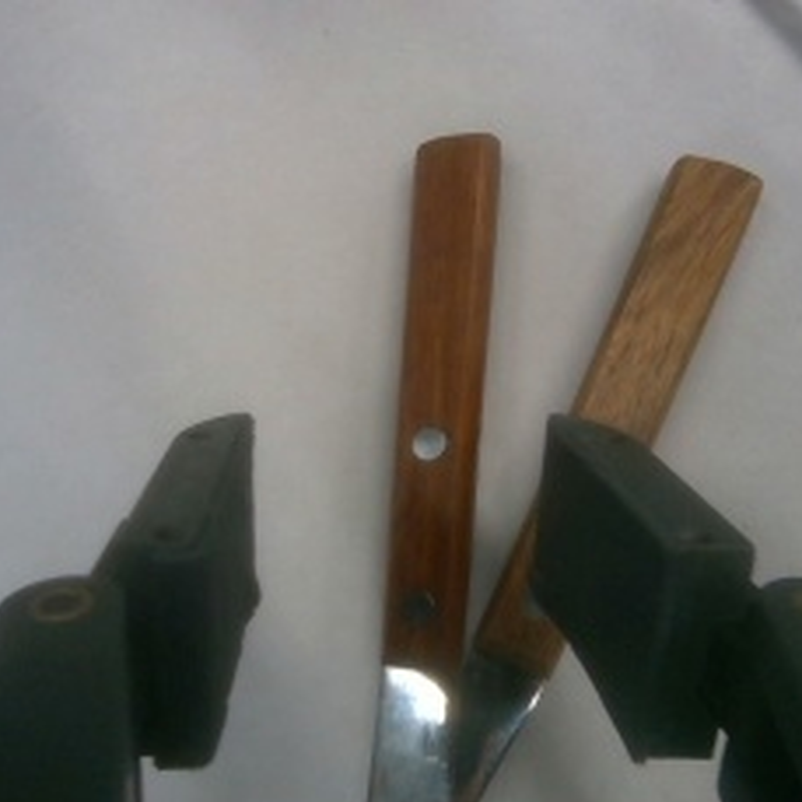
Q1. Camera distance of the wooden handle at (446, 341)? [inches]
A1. 5.3 inches

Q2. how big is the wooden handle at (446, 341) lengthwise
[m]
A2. 0.096 metres

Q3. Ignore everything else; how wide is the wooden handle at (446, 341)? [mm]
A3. 13 millimetres

